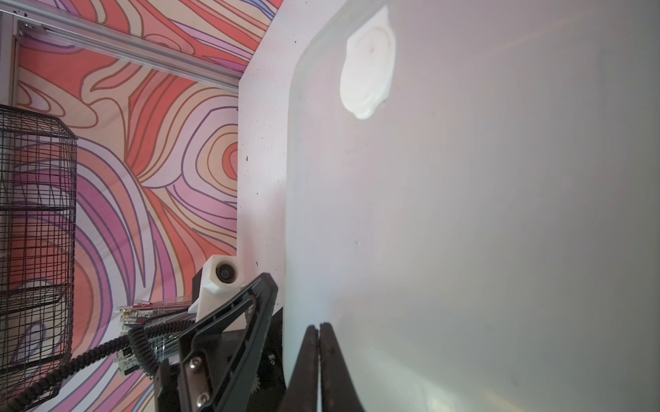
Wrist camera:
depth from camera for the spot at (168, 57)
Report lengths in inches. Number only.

19.5

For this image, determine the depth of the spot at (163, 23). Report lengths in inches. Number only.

17.1

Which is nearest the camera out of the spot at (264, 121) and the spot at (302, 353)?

spot at (302, 353)

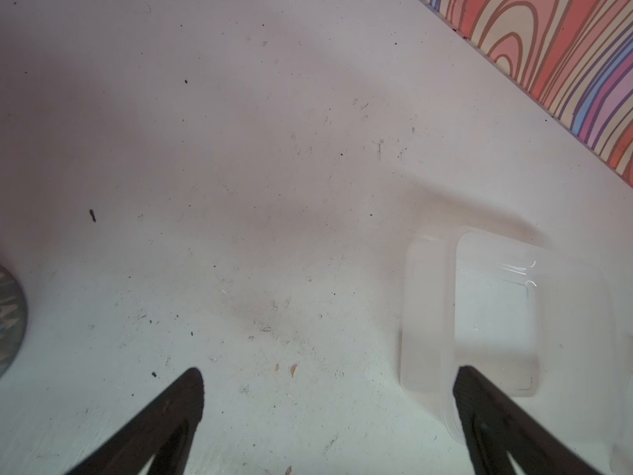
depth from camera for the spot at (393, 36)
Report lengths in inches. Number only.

11.5

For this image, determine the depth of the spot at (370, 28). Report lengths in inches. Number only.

11.2

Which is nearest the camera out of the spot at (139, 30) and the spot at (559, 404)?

spot at (139, 30)

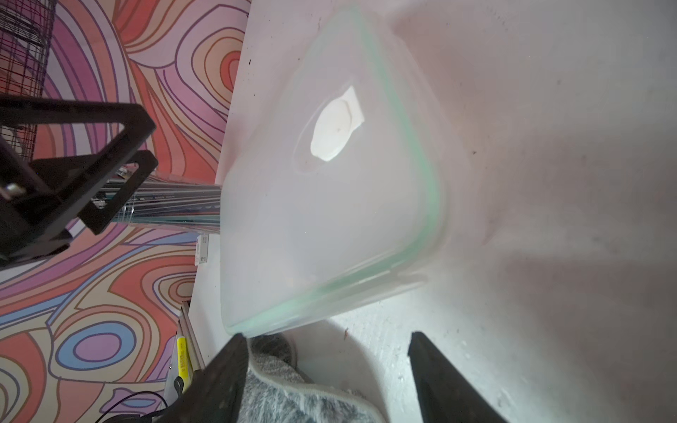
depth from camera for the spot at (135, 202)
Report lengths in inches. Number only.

12.9

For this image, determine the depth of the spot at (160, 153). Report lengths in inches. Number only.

19.7

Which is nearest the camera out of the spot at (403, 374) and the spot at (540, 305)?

spot at (540, 305)

